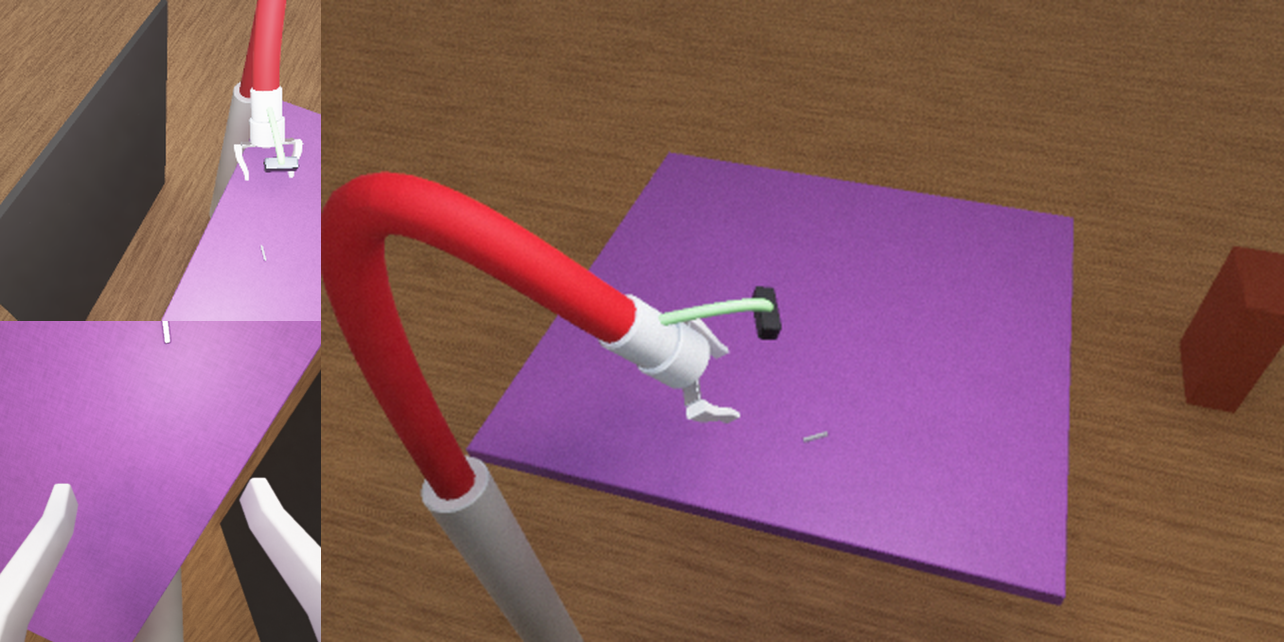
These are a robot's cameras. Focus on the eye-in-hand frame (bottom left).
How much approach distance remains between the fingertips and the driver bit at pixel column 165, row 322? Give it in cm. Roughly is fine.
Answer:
Roughly 20 centimeters.
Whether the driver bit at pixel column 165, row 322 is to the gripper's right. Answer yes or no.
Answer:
yes
